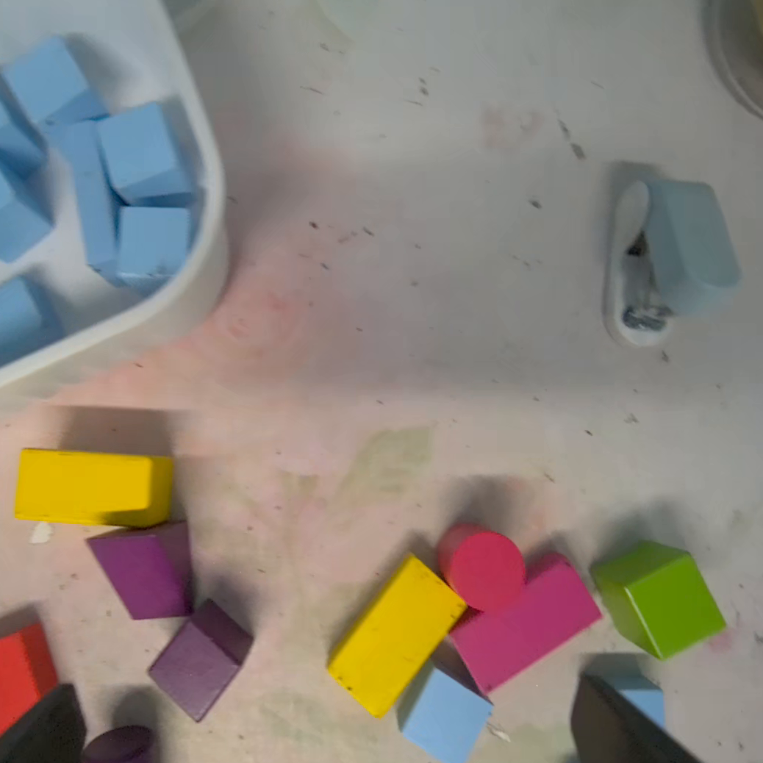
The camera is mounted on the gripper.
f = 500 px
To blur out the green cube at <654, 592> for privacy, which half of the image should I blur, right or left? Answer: Right.
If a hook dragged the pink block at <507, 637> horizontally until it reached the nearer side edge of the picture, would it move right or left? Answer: Right.
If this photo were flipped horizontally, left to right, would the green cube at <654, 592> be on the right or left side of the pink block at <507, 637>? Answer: Left.
